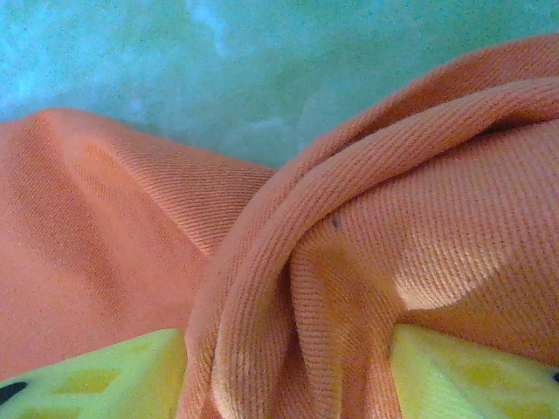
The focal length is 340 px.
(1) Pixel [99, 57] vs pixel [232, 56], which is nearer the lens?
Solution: pixel [232, 56]
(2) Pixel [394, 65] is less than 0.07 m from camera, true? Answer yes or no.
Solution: No
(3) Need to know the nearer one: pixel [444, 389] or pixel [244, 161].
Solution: pixel [444, 389]
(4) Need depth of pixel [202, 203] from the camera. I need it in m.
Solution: 0.130
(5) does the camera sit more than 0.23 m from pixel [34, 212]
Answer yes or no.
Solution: No
